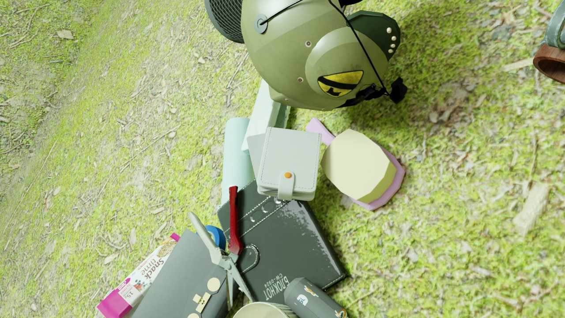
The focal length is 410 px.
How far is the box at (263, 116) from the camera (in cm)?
78.4
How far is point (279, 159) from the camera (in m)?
0.596
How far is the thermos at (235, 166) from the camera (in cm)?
78.0
